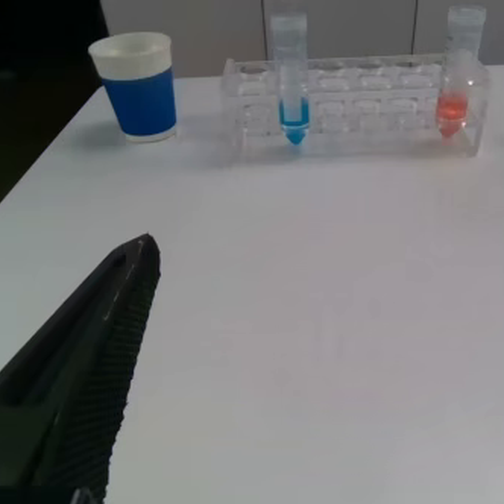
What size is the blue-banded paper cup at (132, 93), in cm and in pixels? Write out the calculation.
True span ≈ 10.5 cm
Endpoints: (129, 34), (136, 140)
Span in the image = √((136 − 129)² + (140 − 34)²) = 106 px
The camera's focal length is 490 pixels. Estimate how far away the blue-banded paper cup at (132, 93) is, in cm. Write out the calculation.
Distance = focal length × true span / span in the image = 490 × 10.5 / 106 = 48.5 cm
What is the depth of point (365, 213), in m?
0.40
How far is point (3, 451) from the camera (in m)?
0.07
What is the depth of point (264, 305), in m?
0.32
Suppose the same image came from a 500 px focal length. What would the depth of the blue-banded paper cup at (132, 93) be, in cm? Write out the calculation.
Distance = focal length × true span / span in the image = 500 × 10.5 / 106 = 49.5 cm
